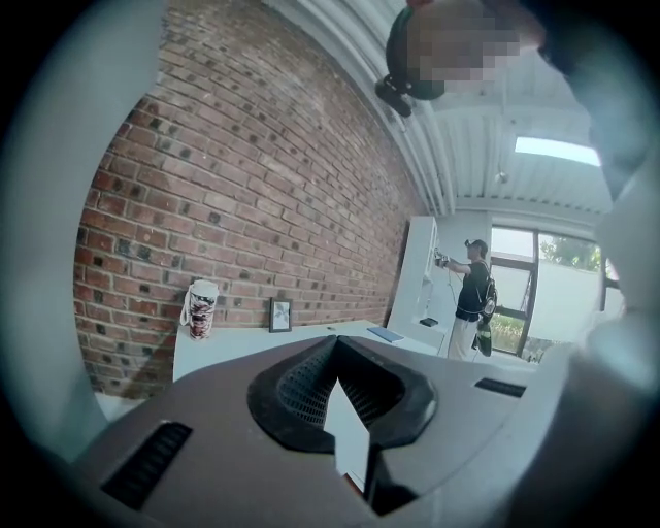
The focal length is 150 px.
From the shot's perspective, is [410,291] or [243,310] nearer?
[243,310]

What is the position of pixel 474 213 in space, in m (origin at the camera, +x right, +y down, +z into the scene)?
(2.469, -0.836, 2.093)

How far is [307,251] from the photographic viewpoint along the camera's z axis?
2.511ft

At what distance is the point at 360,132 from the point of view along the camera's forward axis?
915 mm

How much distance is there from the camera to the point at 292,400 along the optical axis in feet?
0.203

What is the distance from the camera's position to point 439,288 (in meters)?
2.212

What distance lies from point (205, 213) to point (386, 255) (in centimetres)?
135.0

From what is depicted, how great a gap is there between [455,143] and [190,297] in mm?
2646

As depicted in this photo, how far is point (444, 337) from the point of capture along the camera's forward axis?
1.210 meters

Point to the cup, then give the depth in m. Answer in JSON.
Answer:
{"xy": [202, 309], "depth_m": 0.367}

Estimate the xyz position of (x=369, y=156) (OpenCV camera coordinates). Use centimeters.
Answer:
(27.6, -79.8, 102.6)

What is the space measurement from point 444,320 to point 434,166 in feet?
7.221

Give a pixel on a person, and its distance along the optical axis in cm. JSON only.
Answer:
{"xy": [474, 294], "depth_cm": 117.8}

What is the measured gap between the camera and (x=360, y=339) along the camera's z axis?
10.1 cm

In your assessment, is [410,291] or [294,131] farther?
[410,291]

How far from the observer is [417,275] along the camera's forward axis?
147.8 centimetres

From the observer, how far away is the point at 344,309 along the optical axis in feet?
3.489

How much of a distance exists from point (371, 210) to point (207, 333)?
1187 mm

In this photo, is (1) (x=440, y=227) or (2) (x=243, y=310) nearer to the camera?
(2) (x=243, y=310)
